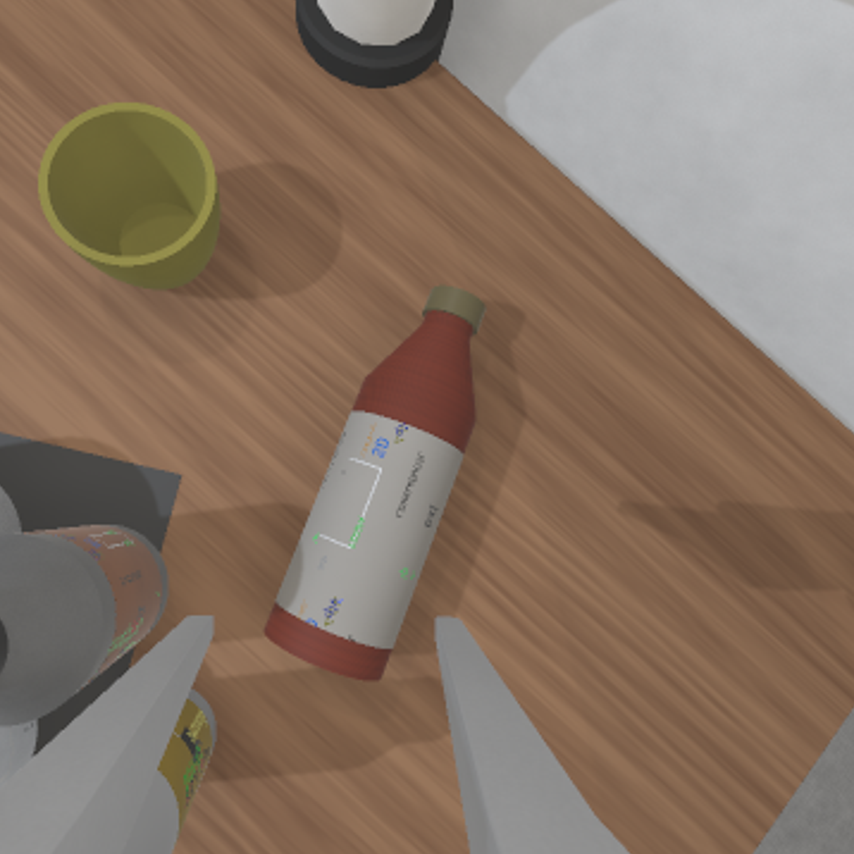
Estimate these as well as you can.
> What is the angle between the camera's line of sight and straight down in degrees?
12 degrees.
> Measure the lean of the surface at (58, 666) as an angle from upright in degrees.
33 degrees.
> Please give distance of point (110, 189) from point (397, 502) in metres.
0.214 m.
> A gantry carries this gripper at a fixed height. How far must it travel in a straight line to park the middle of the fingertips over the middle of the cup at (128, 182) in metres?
0.184 m.
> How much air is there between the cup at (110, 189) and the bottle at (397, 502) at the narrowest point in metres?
0.097 m.
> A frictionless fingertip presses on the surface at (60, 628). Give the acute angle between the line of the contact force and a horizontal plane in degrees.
33 degrees.
